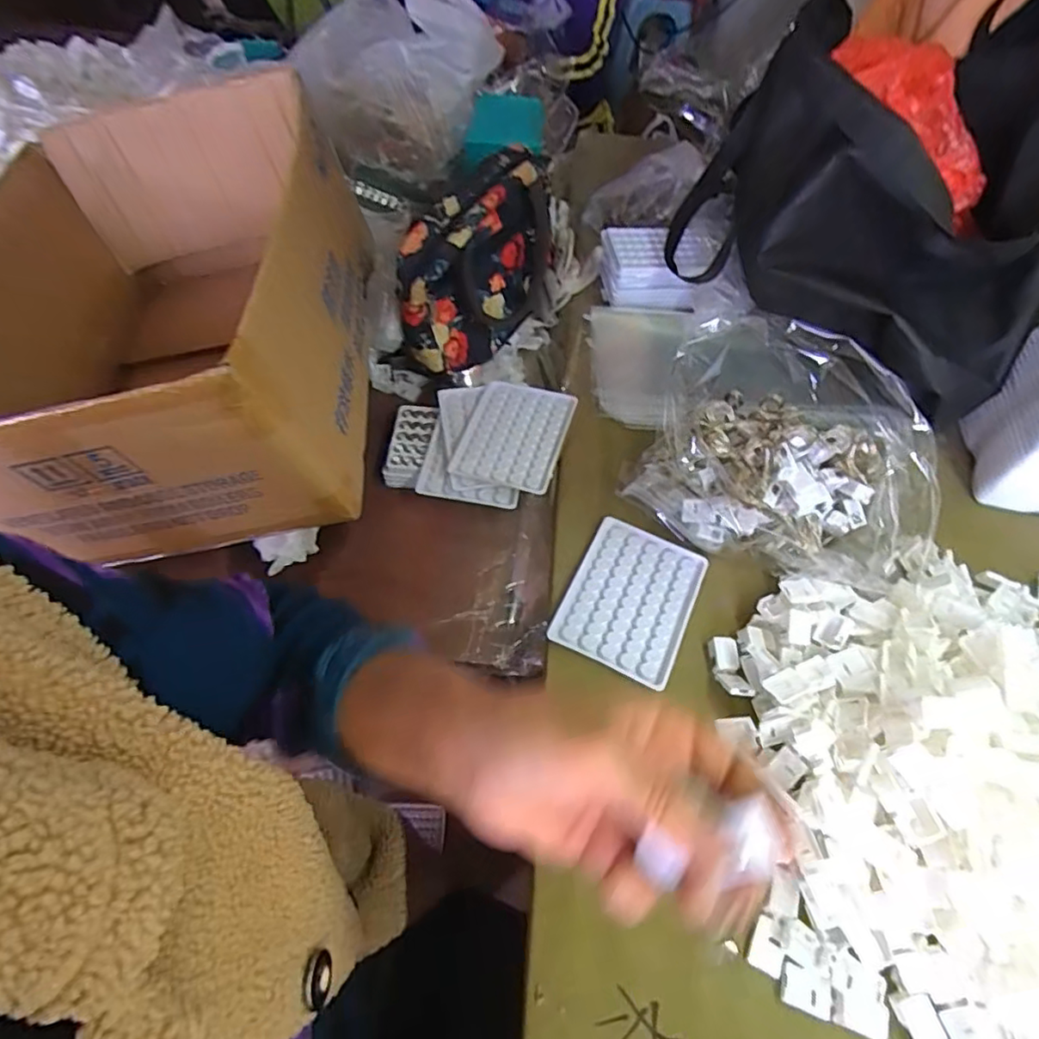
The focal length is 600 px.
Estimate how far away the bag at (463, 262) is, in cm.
61.5
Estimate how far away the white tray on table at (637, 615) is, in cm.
48.0
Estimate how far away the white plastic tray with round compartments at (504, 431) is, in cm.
57.5
